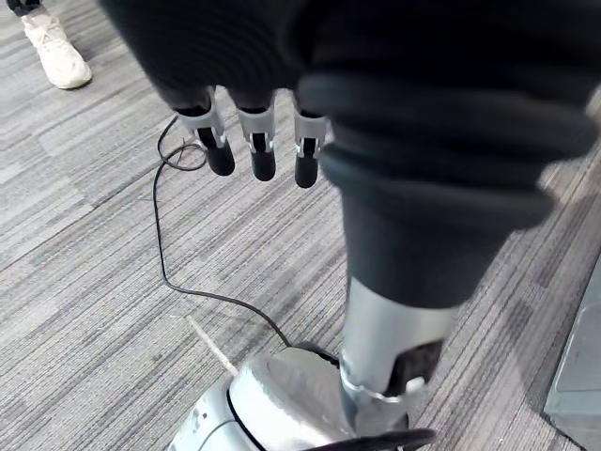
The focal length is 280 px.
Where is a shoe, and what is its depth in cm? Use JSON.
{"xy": [56, 62], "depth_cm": 72.3}
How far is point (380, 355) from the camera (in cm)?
11.5
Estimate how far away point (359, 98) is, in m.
0.057
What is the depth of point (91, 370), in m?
0.426
